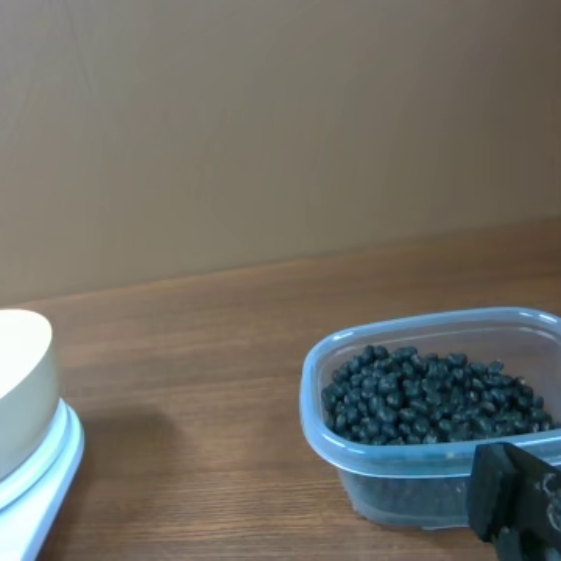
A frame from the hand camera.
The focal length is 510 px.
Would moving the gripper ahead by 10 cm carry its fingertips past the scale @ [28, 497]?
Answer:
nope
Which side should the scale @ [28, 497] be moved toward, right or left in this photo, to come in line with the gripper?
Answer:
right
